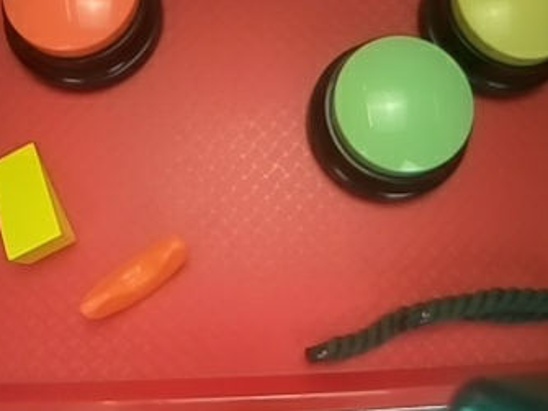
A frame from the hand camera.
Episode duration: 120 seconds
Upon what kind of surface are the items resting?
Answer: The items are resting on a red, lightly textured surface.
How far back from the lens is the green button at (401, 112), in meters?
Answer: about 0.275 metres
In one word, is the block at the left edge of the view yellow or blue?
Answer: Yellow
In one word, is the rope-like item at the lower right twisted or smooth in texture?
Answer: Twisted
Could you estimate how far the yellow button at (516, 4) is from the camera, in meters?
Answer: about 0.292 metres
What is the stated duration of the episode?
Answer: The stated duration of the episode is 120 seconds.
